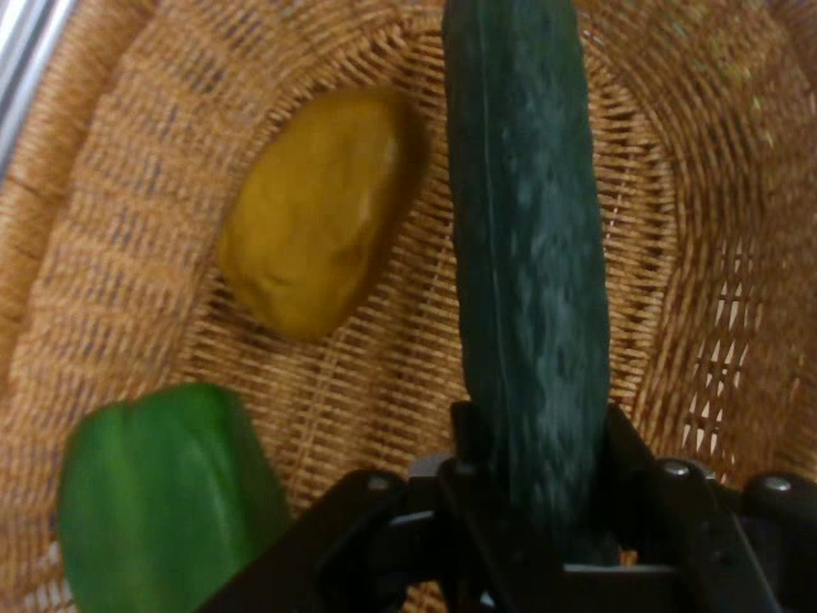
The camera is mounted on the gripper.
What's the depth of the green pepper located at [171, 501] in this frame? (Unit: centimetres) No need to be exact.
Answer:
24 cm
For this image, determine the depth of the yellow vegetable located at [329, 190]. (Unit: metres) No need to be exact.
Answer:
0.26 m
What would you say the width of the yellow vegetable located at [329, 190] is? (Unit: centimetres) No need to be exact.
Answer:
6 cm
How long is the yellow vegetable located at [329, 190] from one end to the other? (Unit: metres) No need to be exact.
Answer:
0.09 m
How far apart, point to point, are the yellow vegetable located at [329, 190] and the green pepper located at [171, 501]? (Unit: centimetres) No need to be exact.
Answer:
11 cm
